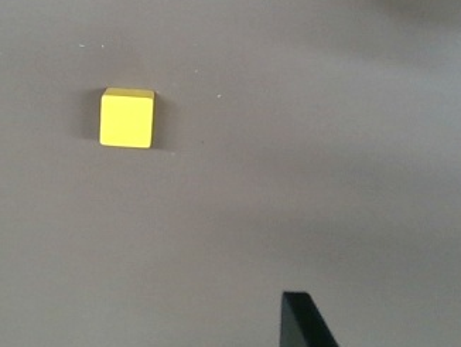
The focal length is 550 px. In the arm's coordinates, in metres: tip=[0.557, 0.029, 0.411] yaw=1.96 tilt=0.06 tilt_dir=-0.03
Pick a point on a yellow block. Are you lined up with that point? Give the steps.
Yellow block: at (127, 109)
Where the gripper would land: (155, 103)
Error right in the picture ≈ -0.027 m
Error up in the picture ≈ -0.005 m
Picture right, in the arm's axes = (cos(yaw), sin(yaw)) = (cos(1.96), sin(1.96)) = (-0.379, 0.925)
Picture up, in the arm's axes = (-sin(yaw), cos(yaw)) = (-0.925, -0.379)
Move = error right · picture right + error up · picture up = -0.027 · (-0.379, 0.925) + (-0.005) · (-0.925, -0.379) = (0.015, -0.023) m
Target = tip + move = (0.557, 0.029) + (0.015, -0.023) = (0.572, 0.006) m
Length of the move = √(0.015² + (-0.023)²) = 0.027 m
Lined up (within 0.02 m)? 0.027 ≥ 0.02, so no
